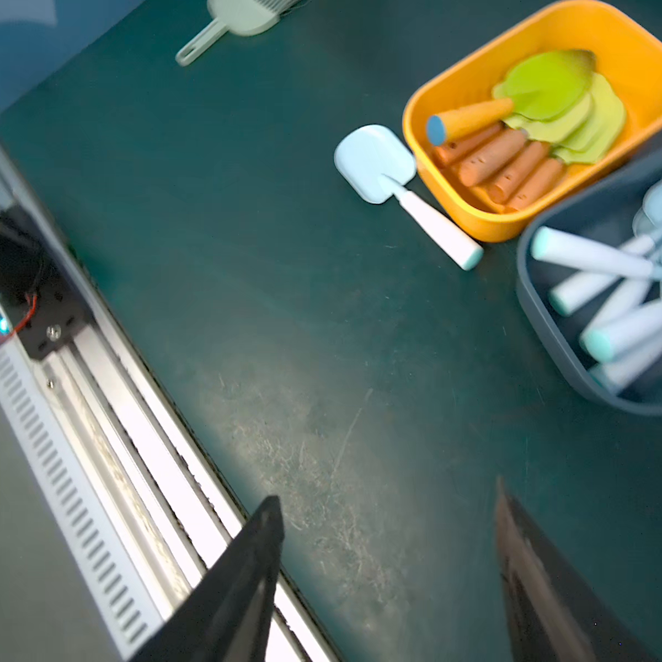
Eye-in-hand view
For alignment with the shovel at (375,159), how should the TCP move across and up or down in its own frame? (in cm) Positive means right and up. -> (-1.4, 4.5)
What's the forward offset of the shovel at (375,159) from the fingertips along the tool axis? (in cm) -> 38.2
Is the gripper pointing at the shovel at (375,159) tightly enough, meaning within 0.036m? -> No.
